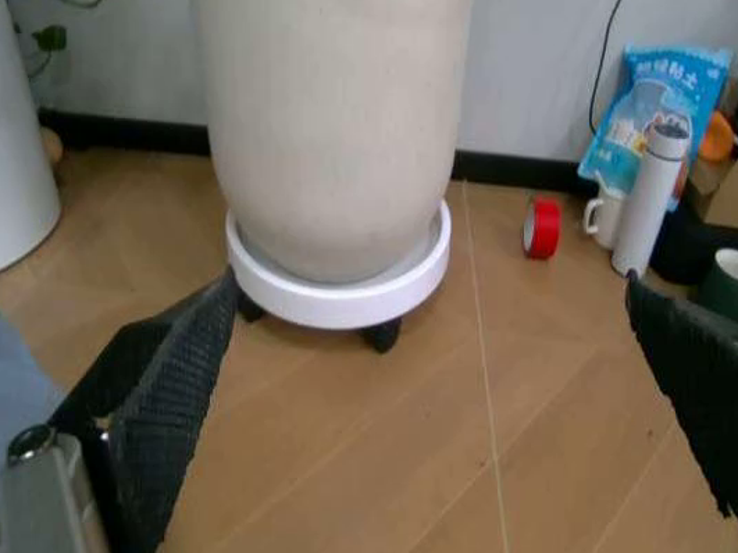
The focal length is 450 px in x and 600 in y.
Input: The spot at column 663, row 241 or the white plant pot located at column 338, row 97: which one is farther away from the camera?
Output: the spot at column 663, row 241
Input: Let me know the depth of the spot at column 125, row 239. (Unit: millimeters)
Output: about 926 millimeters
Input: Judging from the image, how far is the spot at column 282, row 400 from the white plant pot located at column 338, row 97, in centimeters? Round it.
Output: about 34 centimeters
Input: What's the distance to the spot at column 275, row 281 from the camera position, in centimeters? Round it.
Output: about 67 centimeters
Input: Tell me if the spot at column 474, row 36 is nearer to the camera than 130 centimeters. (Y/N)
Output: Y
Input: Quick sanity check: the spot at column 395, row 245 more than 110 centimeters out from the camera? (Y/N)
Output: N
